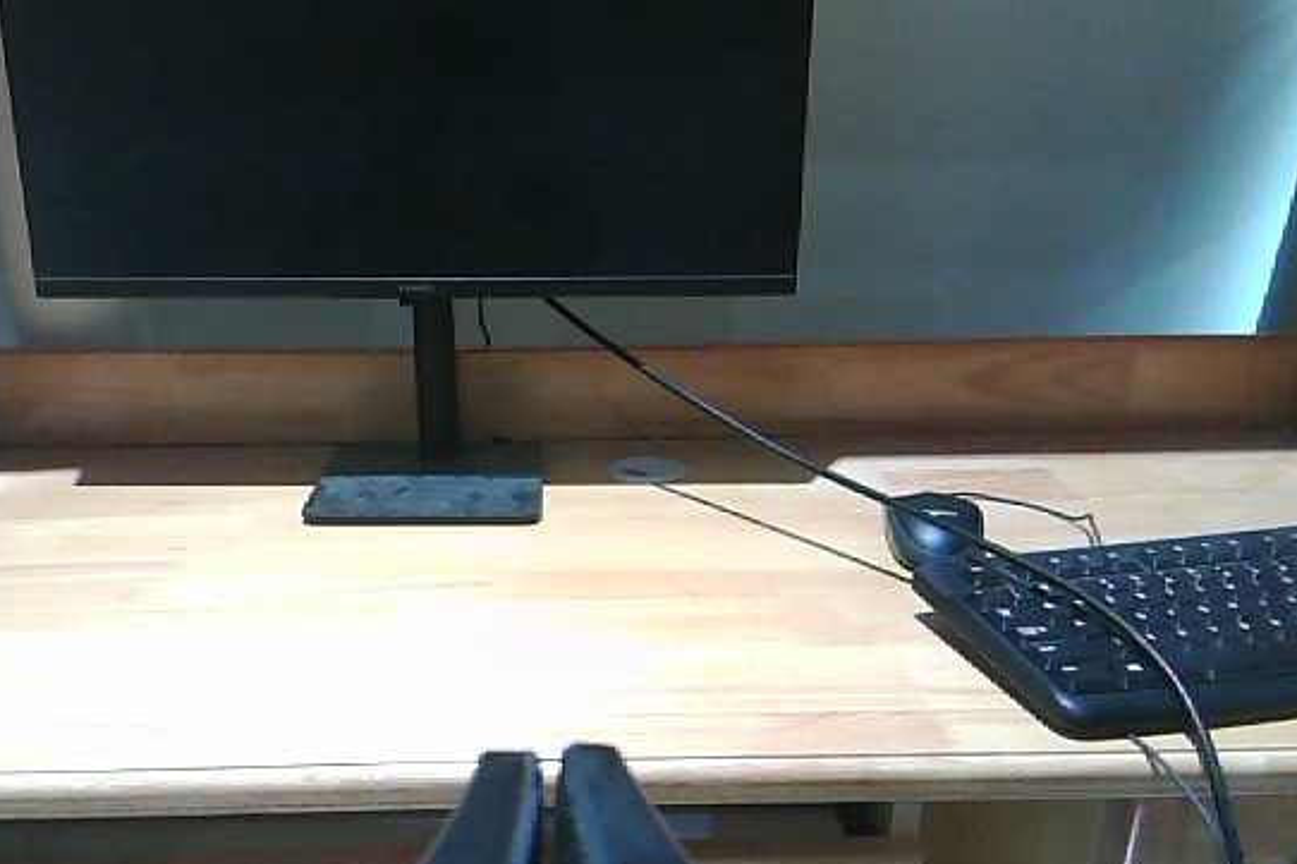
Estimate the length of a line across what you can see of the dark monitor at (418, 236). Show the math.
Actual size ≈ 52.2 cm
Edge pixels: (27, 236), (800, 236)
Size in pixels = 800 - 27 = 773 px
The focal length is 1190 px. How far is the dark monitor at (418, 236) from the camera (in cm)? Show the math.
Distance from the camera = focal length × actual size / size in pixels = 1190 × 52.2 / 773 = 80.4 cm
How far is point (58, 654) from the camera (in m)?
0.649
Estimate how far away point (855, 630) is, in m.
0.670
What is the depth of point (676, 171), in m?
0.794
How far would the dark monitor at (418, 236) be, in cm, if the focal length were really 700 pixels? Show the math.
Distance from the camera = focal length × actual size / size in pixels = 700 × 52.2 / 773 = 47.3 cm
